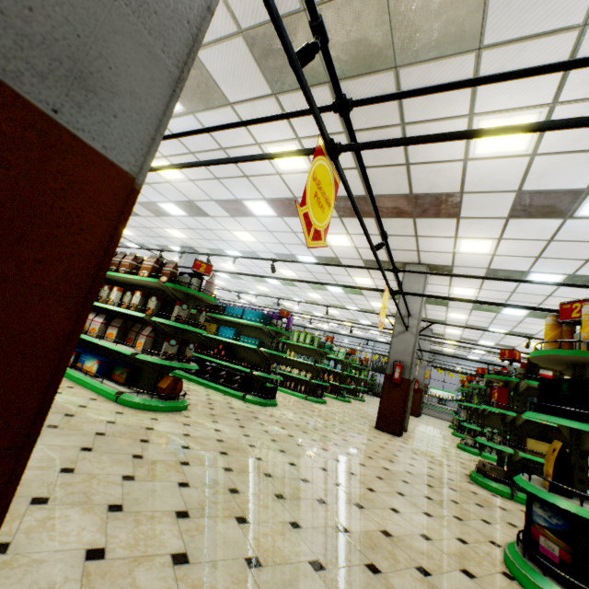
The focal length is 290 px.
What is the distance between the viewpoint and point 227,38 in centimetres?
385

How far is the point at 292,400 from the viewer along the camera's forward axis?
955 centimetres

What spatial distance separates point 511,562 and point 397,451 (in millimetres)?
3735

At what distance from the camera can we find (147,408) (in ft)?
14.2

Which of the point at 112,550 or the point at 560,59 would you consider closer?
the point at 112,550

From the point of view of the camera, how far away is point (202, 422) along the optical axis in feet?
14.7

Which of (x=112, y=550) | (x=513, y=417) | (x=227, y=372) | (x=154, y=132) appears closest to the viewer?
(x=154, y=132)

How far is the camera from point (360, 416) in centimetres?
1015

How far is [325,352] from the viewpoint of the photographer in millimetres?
11477

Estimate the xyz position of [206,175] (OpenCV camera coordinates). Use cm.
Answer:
(-216, -293, 723)

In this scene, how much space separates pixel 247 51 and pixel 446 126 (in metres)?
2.98

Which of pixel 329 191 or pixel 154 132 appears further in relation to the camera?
pixel 329 191

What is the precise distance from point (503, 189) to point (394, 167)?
1.92 m

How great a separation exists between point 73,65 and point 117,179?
21 cm

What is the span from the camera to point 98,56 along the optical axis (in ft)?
2.01

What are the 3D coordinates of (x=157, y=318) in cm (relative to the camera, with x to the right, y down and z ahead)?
(-215, 38, 464)

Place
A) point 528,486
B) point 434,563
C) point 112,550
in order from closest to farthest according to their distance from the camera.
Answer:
point 112,550 < point 434,563 < point 528,486

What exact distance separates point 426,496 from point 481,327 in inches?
496

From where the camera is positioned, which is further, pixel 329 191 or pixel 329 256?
pixel 329 256

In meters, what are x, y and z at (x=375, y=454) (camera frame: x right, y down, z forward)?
(1.47, 2.91, 5.36)

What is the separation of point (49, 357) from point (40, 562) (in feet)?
5.29

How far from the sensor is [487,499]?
4414mm

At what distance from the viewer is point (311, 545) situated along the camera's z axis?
2143mm
